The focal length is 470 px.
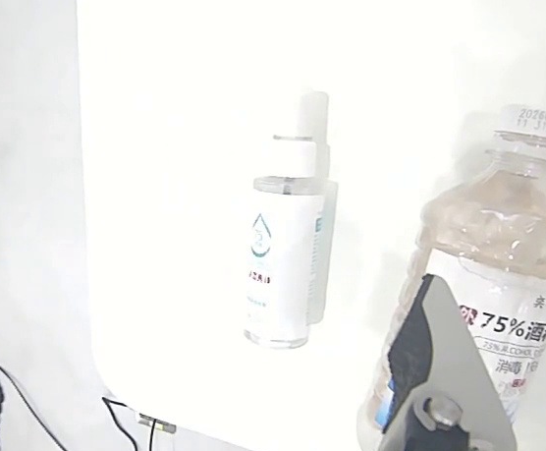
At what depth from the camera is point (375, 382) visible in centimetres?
28.6

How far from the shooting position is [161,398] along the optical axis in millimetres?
344

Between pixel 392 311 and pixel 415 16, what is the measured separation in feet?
0.512

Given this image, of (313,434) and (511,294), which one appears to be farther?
(313,434)

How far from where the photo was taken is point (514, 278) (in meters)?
0.203

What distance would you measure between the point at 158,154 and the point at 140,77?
0.168ft

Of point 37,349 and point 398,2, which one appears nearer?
point 398,2

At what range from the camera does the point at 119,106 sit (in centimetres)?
31.1

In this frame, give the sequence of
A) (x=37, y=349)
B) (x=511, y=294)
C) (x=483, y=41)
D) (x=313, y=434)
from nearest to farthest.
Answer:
1. (x=511, y=294)
2. (x=483, y=41)
3. (x=313, y=434)
4. (x=37, y=349)

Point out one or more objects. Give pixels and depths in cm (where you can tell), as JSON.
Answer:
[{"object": "small spray bottle", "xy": [283, 254], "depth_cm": 25.7}, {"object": "larger clear labelled bottle", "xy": [504, 262]}]

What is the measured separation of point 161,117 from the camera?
0.993ft

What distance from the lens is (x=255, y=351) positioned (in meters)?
0.312

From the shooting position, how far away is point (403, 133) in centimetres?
26.4

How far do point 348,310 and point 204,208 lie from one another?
0.108 meters

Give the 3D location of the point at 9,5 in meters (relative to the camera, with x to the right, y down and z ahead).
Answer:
(-0.628, -0.537, 1.058)

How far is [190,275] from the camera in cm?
31.8

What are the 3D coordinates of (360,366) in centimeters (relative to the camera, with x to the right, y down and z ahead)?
(5.3, 8.5, 29.3)

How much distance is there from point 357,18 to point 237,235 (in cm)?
13.8
